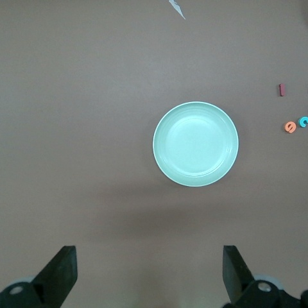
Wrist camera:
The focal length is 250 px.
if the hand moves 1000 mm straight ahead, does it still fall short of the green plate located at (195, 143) no
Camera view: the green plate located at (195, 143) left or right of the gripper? right
